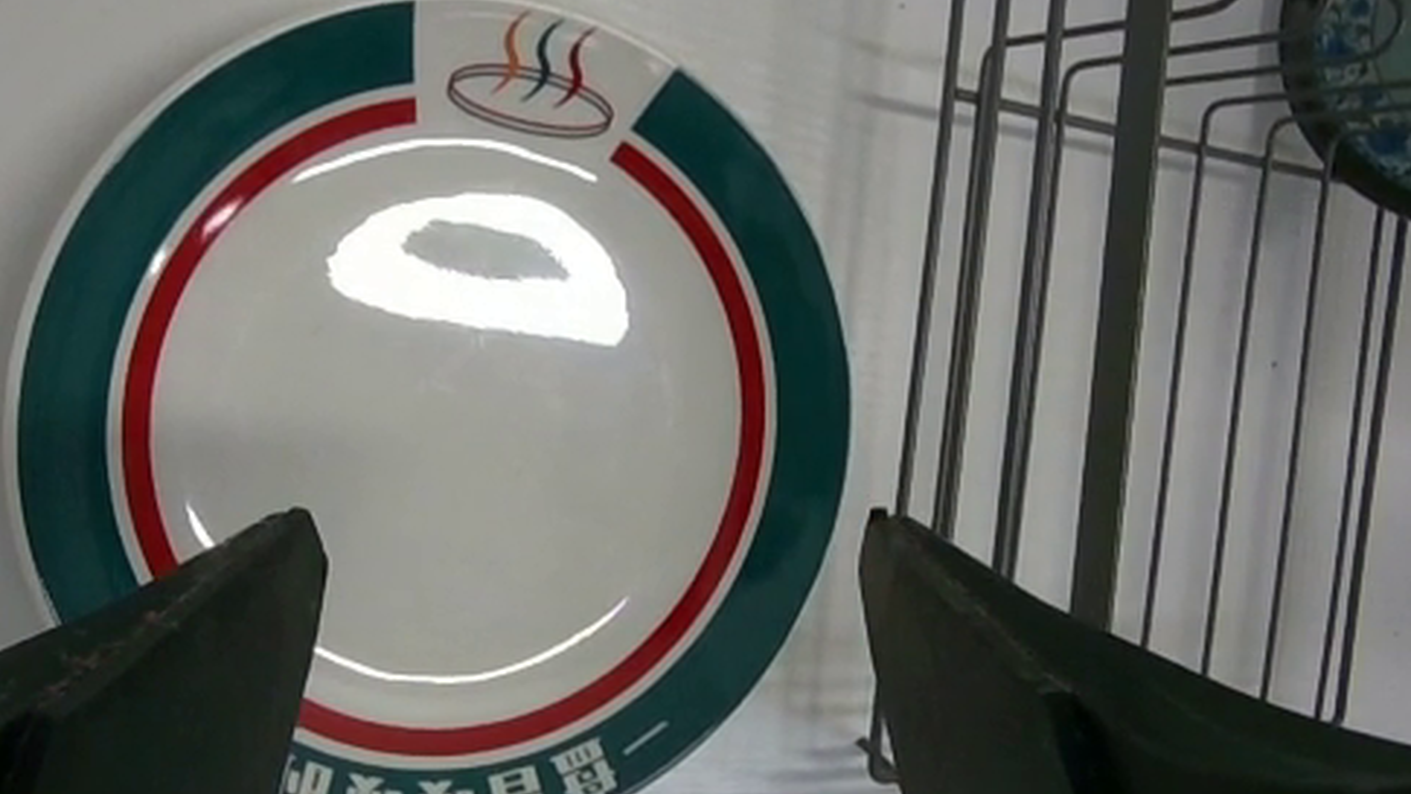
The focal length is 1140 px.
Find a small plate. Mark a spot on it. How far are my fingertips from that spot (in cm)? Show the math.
Where the fingertips would meet: at (584, 538), depth ≈ 14.9 cm
Small plate: at (440, 277), depth ≈ 27.7 cm
Ahead = object depth − fingertip depth = 27.7 − 14.9 = 12.8 cm
Right of the fingertips ≈ -4.1 cm
Down from the fingertips ≈ -4.7 cm
Total distance = √(ahead² + right² + down²) = √(12.8² + (-4.1)² + (-4.7)²) = 14.2 cm
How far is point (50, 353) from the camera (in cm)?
22.9
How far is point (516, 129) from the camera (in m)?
0.277
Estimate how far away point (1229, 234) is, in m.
0.389
